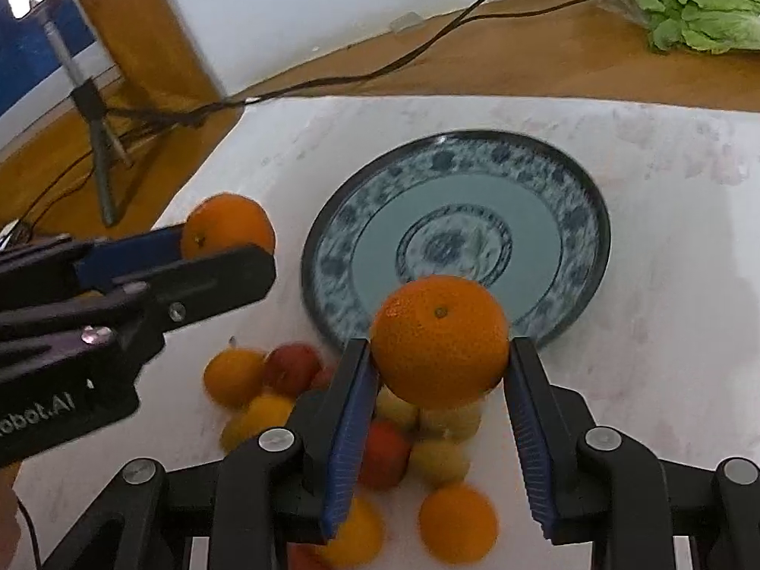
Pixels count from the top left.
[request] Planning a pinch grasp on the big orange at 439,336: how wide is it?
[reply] A gripper closing on the big orange at 439,336 needs an opening of about 3.4 centimeters.
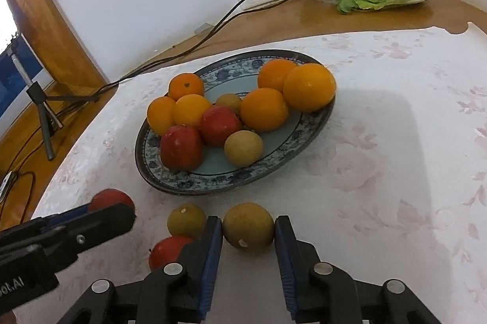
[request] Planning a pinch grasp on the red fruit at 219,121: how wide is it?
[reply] A gripper closing on the red fruit at 219,121 needs an opening of about 2.9 centimeters.
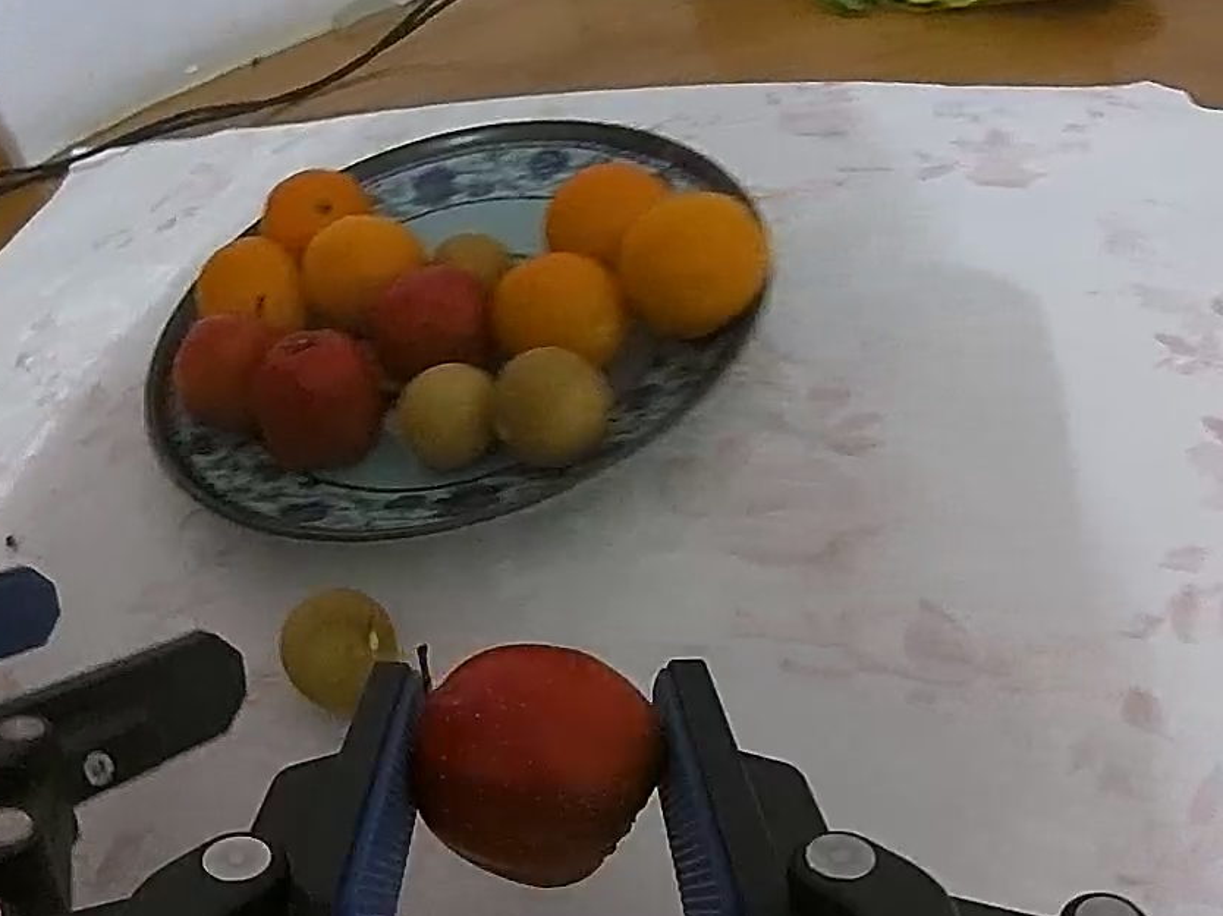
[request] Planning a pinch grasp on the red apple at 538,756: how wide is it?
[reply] A gripper closing on the red apple at 538,756 needs an opening of about 2.9 centimeters.
